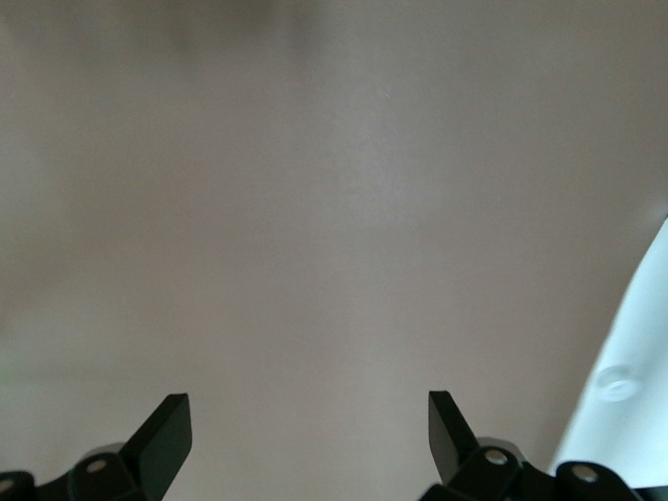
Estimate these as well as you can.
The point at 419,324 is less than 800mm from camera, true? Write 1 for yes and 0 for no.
1
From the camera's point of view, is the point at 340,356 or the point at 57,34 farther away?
point at 340,356
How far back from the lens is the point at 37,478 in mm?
769
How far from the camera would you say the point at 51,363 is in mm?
608
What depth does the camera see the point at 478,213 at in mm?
499
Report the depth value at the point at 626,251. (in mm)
542
